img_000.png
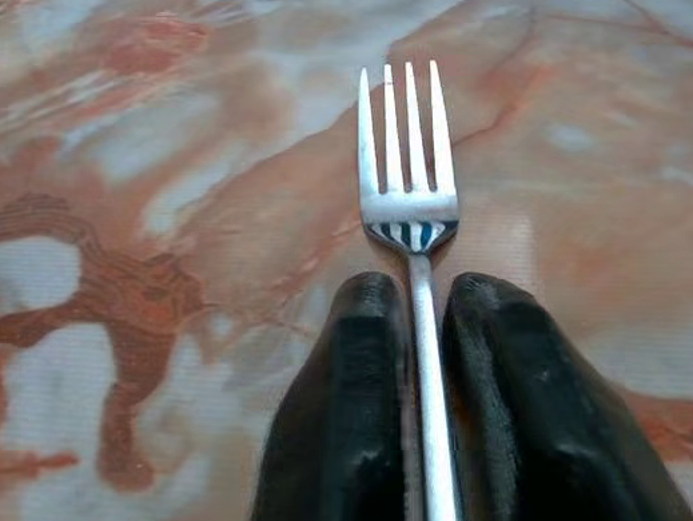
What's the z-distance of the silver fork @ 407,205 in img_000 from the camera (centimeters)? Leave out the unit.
13
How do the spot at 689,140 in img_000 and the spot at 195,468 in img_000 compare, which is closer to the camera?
spot at 195,468 in img_000
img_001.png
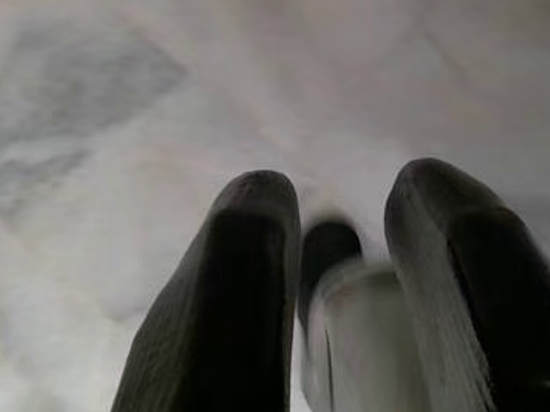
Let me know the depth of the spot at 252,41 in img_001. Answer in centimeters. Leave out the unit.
65
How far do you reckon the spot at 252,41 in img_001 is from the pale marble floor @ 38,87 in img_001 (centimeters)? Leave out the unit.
24
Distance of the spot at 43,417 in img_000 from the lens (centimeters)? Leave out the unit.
11
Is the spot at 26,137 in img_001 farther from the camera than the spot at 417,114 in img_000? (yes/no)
yes
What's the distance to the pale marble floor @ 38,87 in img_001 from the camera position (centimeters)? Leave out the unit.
67
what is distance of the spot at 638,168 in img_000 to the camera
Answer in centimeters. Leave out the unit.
14
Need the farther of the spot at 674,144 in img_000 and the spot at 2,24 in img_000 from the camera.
spot at 2,24 in img_000
